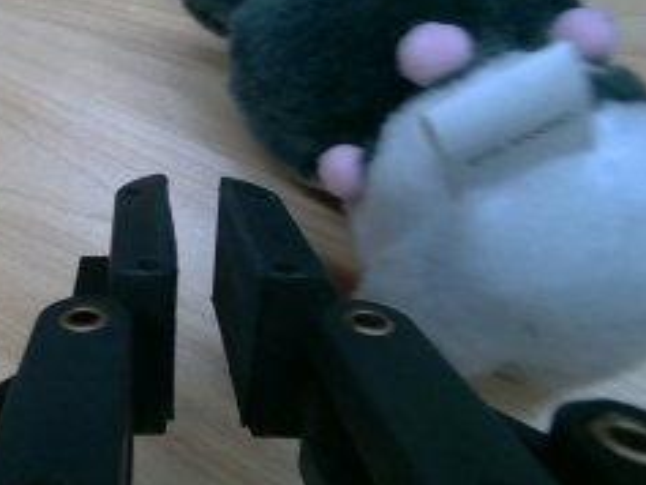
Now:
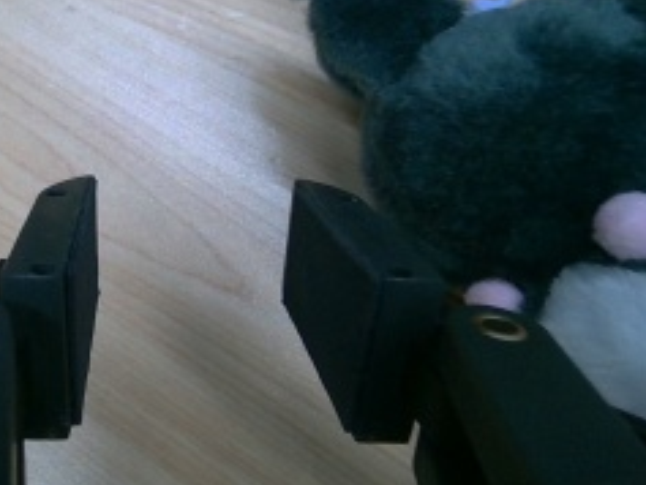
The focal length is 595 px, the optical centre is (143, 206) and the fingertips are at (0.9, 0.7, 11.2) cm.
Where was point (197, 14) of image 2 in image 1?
[102, 12]
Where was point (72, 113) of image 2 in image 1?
out of view
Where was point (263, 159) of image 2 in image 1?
[161, 115]
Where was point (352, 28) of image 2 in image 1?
out of view
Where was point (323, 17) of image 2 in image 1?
out of view
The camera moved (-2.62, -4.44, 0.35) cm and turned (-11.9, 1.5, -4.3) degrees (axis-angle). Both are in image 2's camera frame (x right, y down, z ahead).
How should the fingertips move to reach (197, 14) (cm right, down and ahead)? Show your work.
In image 1: (102, 12)
Lens distortion: small
Without the rotation = (102, 12) rotated by (11.9, -1.5, 4.3) degrees = (103, -141)
Parallax in y = -141 - 14 = -155 px
Pixels from centre = -141 - 206 = -347 px
Depth = (focal length * move down - pixels from centre * move ahead) / parallax = (595 * (-4.44) - (-347) * 0.35) / (-155) = (-2641.8 - (-121.45)) / (-155) = -2520.35 / (-155) = 16.3 cm
Right of the camera = (x - centre x) * depth / focal length = (197 - 143) * 16.3 / 595 = 1.5 cm
Down from the camera = (y - centre y) * depth / focal length = (14 - 206) * 16.3 / 595 = -5.3 cm
Offset = (right, down, depth) - fingertips = (1.5, -5.3, 16.3) - (0.9, 0.7, 11.2) = (0.6, -6.0, 5.1) cm
Between the fingers? no
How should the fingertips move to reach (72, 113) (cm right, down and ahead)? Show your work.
In image 1: out of view, so can't triangulate
Estimated depth ~ 15.4 cm
Right of the camera = (x - centre x) * depth / focal length = (72 - 143) * 15.4 / 595 = -1.8 cm
Down from the camera = (y - centre y) * depth / focal length = (113 - 206) * 15.4 / 595 = -2.4 cm
Offset = (right, down, depth) - fingertips = (-1.8, -2.4, 15.4) - (0.9, 0.7, 11.2) = (-2.7, -3.1, 4.2) cm
Between the fingers? no
